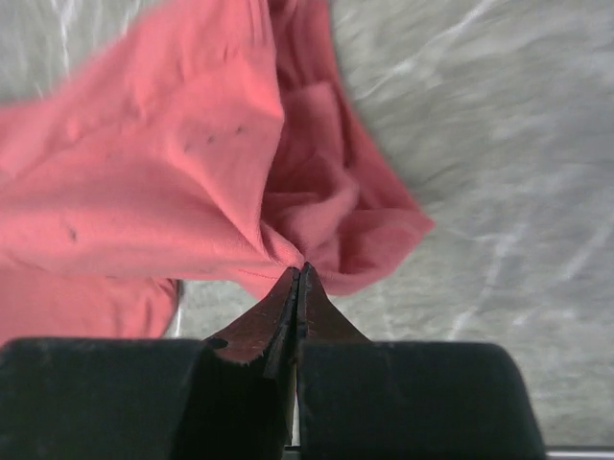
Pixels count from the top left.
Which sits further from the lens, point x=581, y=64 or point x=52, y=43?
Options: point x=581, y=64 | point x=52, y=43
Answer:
point x=52, y=43
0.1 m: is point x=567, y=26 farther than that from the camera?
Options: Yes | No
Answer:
Yes
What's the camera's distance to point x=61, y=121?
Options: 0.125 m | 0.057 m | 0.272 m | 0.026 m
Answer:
0.272 m
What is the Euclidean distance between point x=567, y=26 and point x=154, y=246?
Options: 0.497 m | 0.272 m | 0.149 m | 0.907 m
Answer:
0.272 m
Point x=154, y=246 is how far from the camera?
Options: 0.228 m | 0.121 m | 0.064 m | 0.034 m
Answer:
0.228 m
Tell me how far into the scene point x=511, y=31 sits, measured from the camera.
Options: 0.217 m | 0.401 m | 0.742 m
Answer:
0.217 m
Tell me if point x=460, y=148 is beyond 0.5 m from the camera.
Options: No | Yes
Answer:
No
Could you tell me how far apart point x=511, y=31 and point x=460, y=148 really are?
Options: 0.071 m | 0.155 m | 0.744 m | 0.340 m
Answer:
0.071 m
